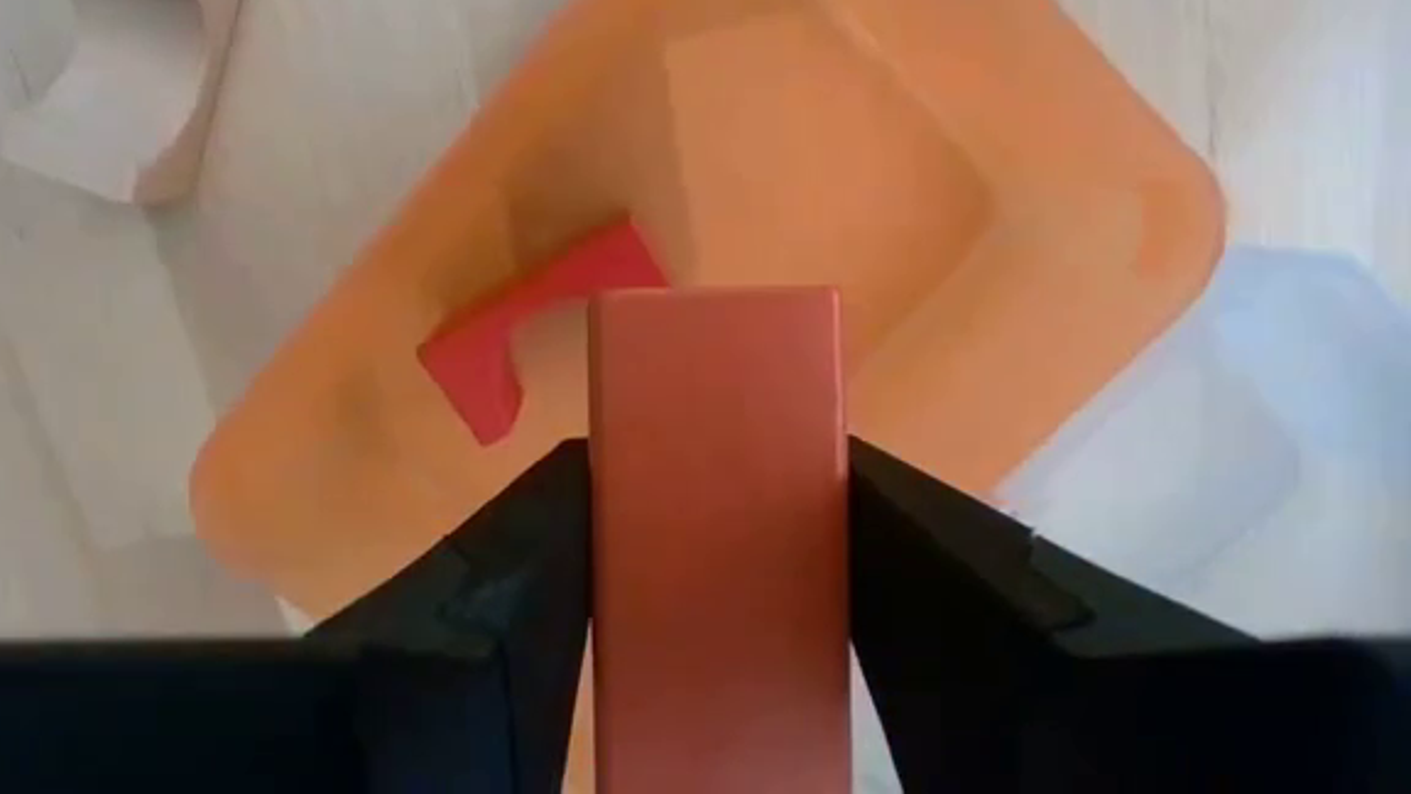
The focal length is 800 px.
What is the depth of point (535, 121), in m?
0.206
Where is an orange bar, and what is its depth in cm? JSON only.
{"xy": [716, 410], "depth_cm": 9.2}
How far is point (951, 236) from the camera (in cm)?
21.8
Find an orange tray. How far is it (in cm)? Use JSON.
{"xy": [814, 86], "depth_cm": 20.7}
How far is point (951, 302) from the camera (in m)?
0.220
